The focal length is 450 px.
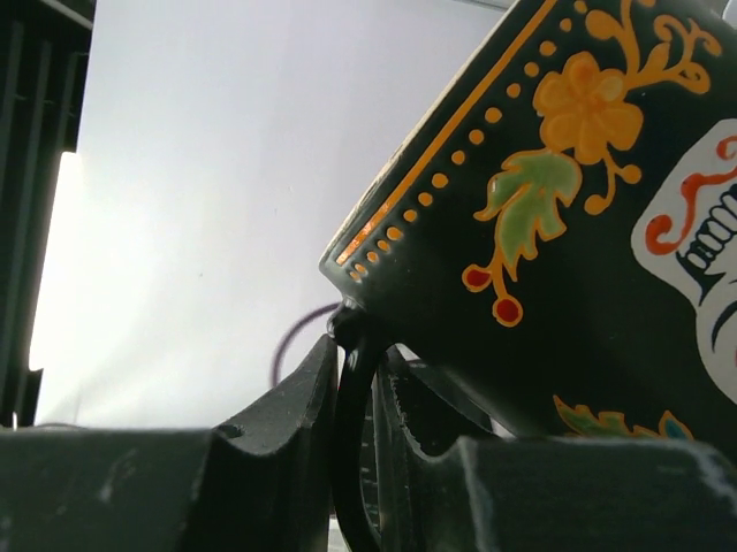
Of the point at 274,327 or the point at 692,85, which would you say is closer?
the point at 692,85

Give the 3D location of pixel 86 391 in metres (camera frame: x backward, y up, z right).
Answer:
(-0.905, -0.227, -0.570)

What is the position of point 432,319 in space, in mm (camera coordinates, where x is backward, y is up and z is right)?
(-107, -9, 15)

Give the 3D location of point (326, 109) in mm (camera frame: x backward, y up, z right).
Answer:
(-769, 291, -71)

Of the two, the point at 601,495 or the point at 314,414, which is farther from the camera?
the point at 314,414

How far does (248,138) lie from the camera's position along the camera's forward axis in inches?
31.17

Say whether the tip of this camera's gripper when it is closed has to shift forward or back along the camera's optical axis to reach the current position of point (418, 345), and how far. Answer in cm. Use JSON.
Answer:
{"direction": "back", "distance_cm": 3.7}

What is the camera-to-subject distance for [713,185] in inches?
3.65

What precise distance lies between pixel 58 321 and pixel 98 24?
0.561 m

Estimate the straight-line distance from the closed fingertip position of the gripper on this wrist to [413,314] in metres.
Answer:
0.045

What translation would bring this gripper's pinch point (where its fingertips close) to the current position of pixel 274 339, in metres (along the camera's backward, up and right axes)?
(-0.695, -0.092, -0.171)

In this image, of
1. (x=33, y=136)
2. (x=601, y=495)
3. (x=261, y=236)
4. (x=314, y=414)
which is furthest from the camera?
(x=33, y=136)

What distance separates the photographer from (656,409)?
101mm

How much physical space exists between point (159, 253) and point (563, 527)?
910 millimetres

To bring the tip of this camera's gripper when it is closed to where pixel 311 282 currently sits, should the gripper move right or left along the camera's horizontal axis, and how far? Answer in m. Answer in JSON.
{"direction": "left", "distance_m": 0.099}

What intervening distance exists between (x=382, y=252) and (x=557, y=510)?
0.259ft

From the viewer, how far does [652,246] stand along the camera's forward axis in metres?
0.096

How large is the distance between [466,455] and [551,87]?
3.23 inches

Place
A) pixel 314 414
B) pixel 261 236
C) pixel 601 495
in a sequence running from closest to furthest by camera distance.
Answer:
1. pixel 601 495
2. pixel 314 414
3. pixel 261 236

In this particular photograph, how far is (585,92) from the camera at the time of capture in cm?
9.0

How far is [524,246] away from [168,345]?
88.8cm

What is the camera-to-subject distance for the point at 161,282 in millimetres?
851

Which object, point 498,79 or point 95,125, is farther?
point 95,125

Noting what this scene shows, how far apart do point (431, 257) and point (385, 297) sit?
0.052ft

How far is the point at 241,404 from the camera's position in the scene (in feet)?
2.864

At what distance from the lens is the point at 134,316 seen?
2.848ft

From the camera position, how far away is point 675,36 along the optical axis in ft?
0.289
